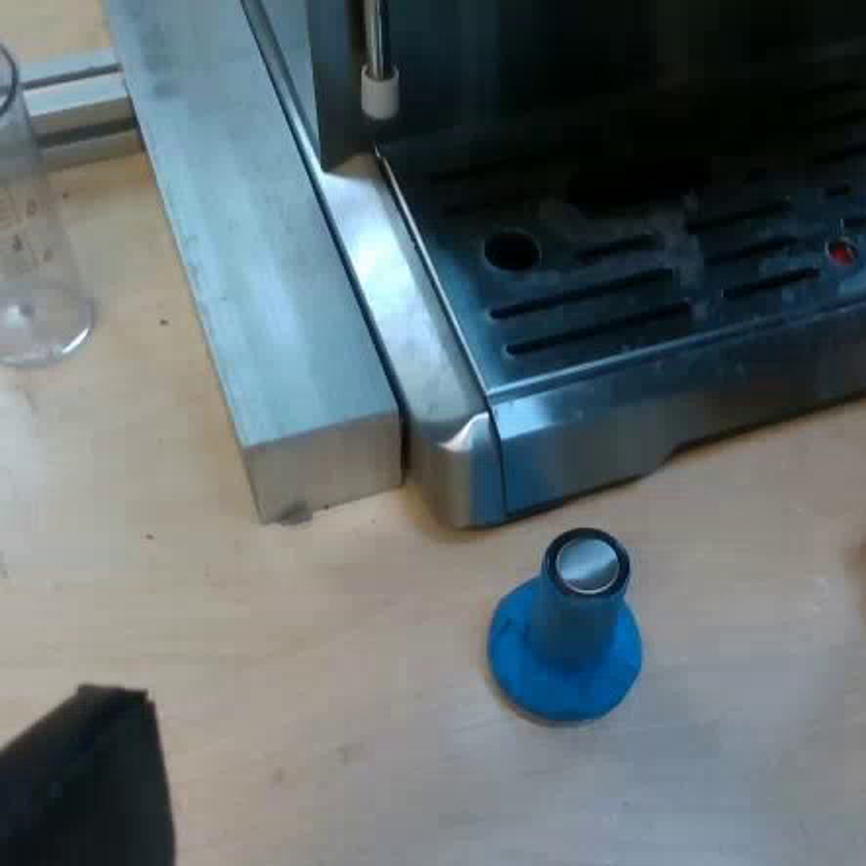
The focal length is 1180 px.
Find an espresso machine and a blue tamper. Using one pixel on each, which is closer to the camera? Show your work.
Espresso machine: at (632, 233), depth ≈ 41.4 cm
Blue tamper: at (563, 644), depth ≈ 35.7 cm
Depths: 35.7 < 41.4
Closer: blue tamper
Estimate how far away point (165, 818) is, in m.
0.12
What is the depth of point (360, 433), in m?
0.38
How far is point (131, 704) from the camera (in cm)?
11.0
